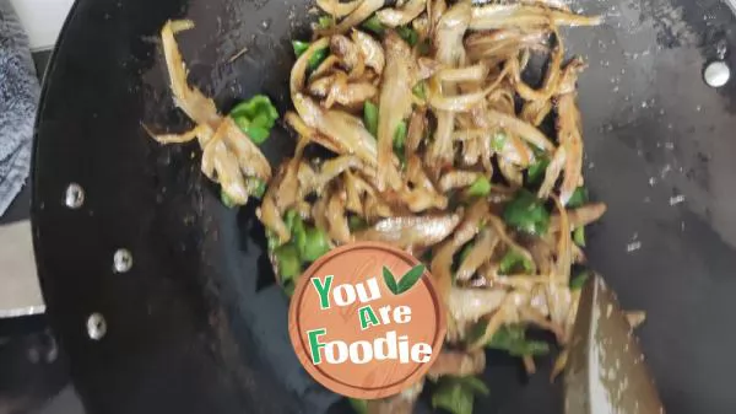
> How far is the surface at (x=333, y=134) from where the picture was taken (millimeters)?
Looks like 508 mm.
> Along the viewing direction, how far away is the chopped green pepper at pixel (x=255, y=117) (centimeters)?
Depth: 51.3 cm.
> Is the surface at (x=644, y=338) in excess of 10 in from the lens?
yes
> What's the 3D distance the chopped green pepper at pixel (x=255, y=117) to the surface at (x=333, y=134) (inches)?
I'd say 1.4 in.
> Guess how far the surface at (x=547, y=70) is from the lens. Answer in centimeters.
The surface at (x=547, y=70) sits about 52.1 cm away.
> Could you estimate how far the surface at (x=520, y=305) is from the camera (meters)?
0.520 m from the camera.
